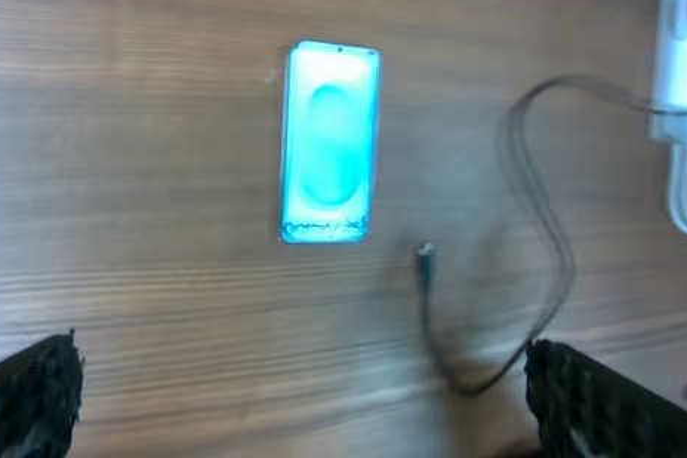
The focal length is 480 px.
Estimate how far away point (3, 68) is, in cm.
29.0
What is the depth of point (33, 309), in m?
0.309
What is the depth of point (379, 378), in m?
0.411
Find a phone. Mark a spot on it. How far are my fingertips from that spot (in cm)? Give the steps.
Where the fingertips would meet: at (308, 362), depth ~ 9.5 cm
Phone: at (333, 71), depth ~ 35.7 cm
Forward = object depth - fingertip depth = 35.7 - 9.5 = 26.2 cm
Right of the fingertips ~ 1.6 cm
Down from the fingertips ~ -12.3 cm
Straight-line distance = sqrt(forward**2 + right**2 + down**2) = sqrt(26.2**2 + 1.6**2 + (-12.3)**2) = 29.0 cm
